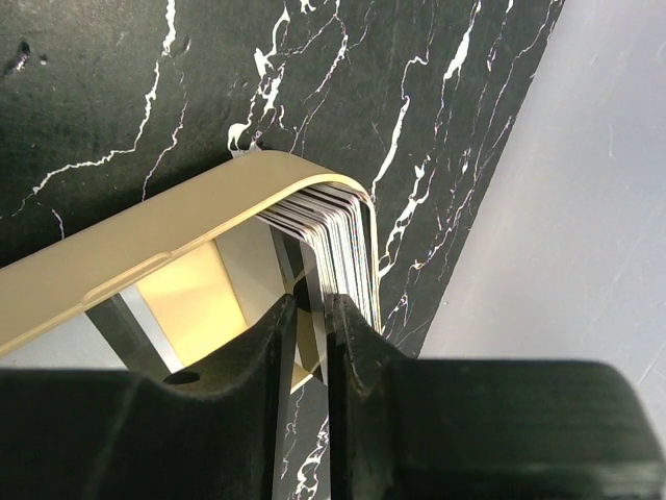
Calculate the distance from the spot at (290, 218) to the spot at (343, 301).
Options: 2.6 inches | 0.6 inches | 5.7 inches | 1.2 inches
1.2 inches

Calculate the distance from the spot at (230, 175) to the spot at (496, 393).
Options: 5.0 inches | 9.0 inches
5.0 inches

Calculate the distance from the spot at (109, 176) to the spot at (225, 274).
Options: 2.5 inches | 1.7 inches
2.5 inches

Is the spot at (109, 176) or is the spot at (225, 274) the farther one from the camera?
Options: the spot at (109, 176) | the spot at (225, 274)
the spot at (225, 274)

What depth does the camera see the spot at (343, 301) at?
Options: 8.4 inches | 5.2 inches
5.2 inches

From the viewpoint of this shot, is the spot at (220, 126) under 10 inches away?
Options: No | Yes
Yes

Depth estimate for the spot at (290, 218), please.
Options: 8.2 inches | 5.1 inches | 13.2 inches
5.1 inches

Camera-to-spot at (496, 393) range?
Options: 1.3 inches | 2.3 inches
1.3 inches

